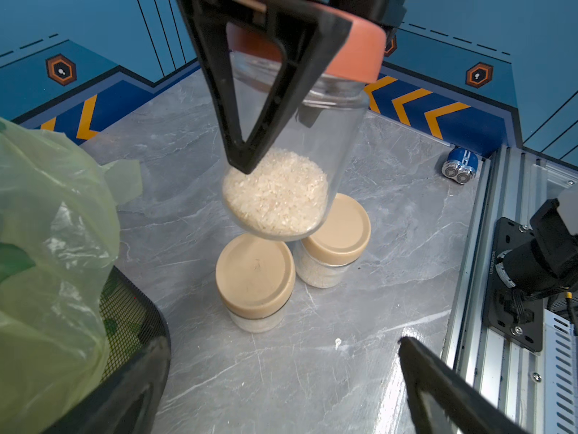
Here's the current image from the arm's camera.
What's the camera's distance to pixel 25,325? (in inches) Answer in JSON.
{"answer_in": 3.8}

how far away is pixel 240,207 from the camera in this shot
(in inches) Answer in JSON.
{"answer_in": 6.1}

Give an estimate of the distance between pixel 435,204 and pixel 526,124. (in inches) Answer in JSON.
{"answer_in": 10.7}

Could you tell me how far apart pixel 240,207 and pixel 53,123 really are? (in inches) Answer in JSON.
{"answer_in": 20.2}

